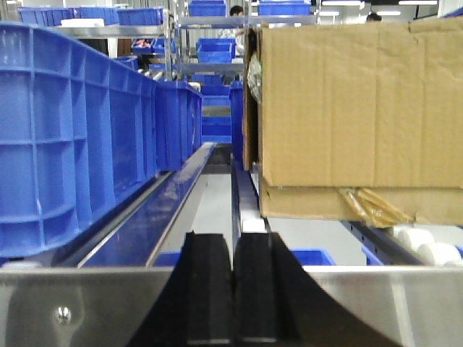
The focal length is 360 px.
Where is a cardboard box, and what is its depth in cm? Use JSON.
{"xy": [360, 110], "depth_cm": 33.4}
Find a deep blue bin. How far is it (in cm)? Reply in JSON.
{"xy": [74, 139], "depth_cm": 28.7}
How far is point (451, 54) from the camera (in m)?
0.320
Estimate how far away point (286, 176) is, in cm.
34.8
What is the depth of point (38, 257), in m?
0.253
